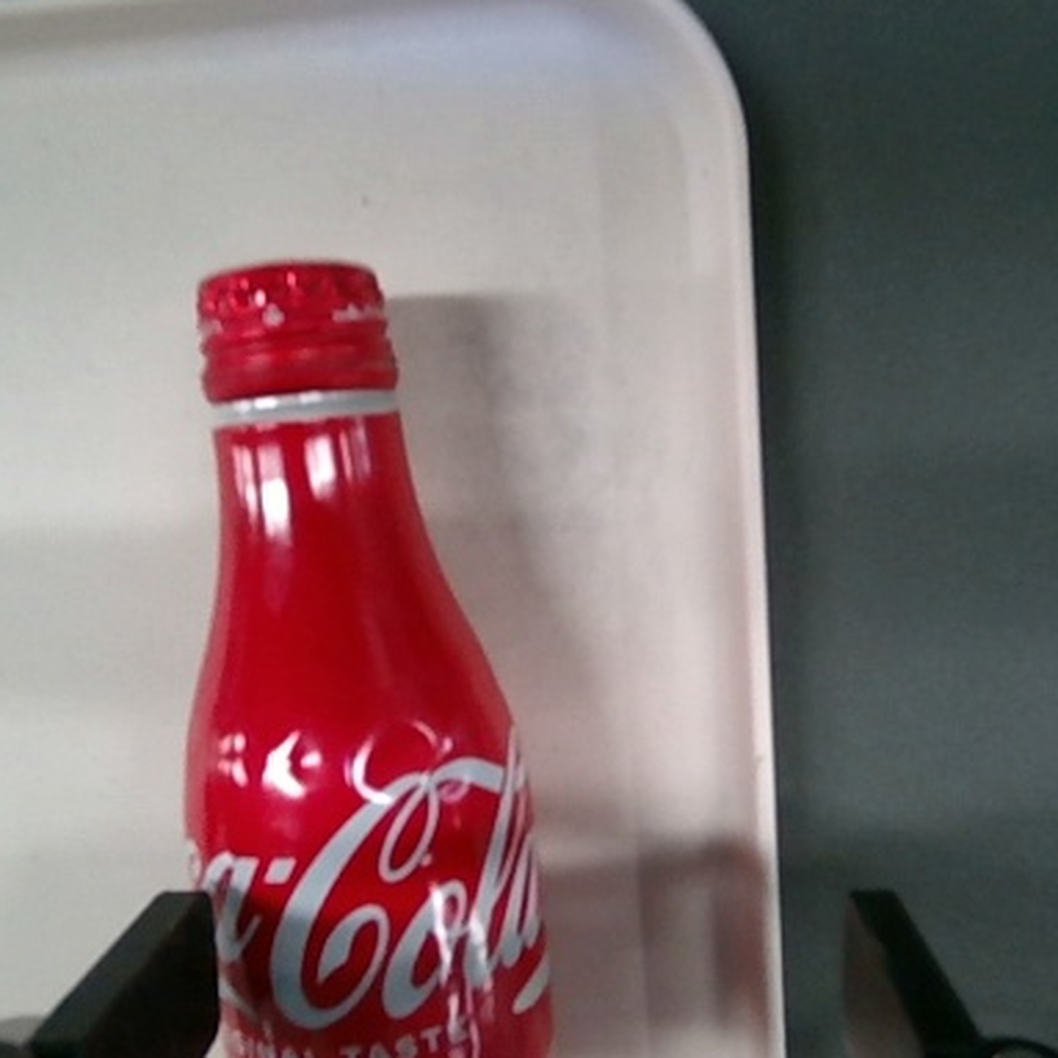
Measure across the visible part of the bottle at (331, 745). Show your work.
True span ≈ 4.6 cm
Opposite edges: (189, 763), (513, 723)
Span in pixels = √((513 − 189)² + (763 − 723)²) = 326 px
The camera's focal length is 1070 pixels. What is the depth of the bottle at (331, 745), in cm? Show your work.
Distance = focal length × true span ÷ span in pixels = 1070 × 4.6 ÷ 326 = 15.1 cm
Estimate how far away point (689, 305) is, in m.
0.18
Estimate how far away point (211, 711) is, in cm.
14.8
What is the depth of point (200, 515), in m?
0.20
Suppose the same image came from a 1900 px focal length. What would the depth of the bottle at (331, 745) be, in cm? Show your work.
Distance = focal length × true span ÷ span in pixels = 1900 × 4.6 ÷ 326 = 26.8 cm
